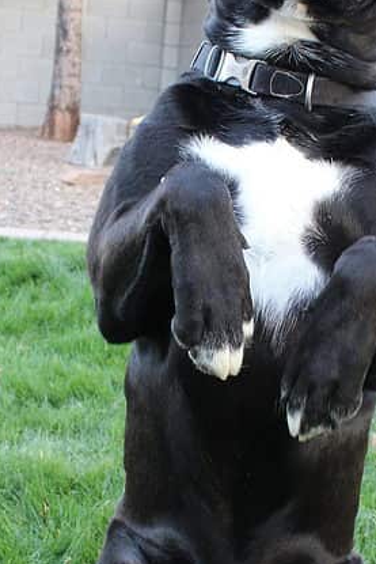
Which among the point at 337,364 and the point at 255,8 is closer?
the point at 337,364

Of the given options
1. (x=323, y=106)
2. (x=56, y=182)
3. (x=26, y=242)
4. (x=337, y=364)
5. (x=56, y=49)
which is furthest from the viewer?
(x=56, y=49)

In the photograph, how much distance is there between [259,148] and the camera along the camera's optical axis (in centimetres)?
192

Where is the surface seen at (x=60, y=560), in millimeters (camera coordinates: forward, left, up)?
(2739, 330, -719)

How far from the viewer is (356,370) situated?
168 cm

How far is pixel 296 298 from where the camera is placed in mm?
1891

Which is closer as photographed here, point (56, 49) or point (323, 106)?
point (323, 106)

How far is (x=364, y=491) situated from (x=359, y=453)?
1318 millimetres

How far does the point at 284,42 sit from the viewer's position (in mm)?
2074

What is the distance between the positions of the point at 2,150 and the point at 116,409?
7345mm

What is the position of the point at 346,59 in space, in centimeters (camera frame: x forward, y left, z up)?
(207, -30, 42)

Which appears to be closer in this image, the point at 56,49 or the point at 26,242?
the point at 26,242

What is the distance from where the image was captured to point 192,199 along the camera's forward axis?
1691 mm

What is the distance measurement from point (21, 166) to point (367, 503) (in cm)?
691

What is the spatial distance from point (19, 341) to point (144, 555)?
254cm

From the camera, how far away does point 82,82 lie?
13.9 metres

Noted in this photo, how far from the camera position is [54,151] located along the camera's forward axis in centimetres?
1081

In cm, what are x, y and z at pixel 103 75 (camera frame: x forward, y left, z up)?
(1413, 110, 267)

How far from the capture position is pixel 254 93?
6.63ft

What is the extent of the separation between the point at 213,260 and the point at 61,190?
6812 millimetres

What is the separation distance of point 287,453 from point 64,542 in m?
1.08

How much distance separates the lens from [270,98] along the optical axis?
2.01m

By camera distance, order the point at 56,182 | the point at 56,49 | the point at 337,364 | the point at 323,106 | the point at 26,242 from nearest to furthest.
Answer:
the point at 337,364
the point at 323,106
the point at 26,242
the point at 56,182
the point at 56,49
